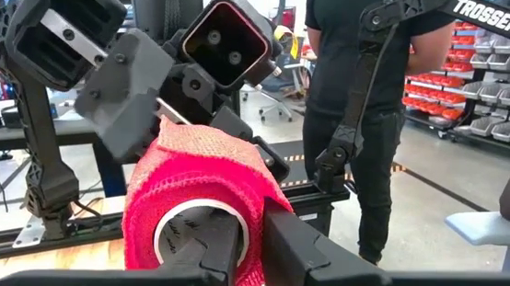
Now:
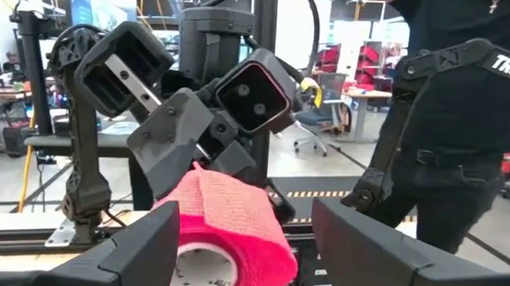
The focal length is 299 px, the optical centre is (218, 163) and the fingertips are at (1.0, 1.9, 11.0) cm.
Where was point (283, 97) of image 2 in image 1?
[260, 40]
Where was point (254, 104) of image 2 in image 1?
[228, 53]
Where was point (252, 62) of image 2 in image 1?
[221, 1]
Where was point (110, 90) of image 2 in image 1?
[55, 58]
